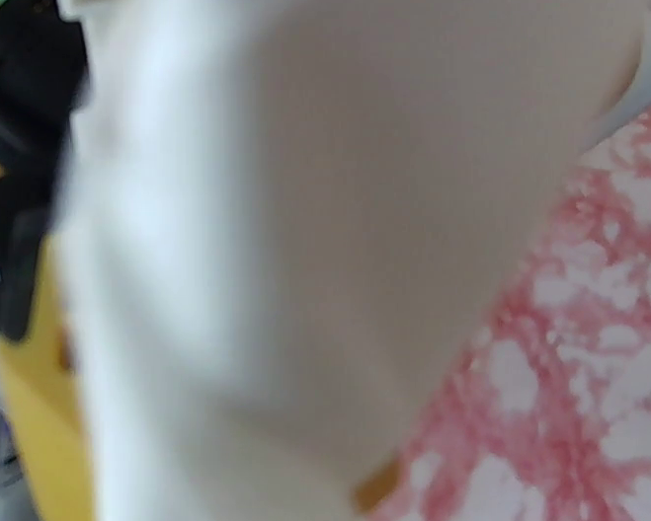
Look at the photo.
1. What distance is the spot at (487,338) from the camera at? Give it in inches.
22.7 in
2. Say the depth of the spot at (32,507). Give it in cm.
78.0 cm
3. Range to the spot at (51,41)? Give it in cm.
19.3 cm
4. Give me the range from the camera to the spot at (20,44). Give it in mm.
189 mm
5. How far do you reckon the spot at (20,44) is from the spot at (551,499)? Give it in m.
0.422 m
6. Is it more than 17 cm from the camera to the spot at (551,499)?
yes
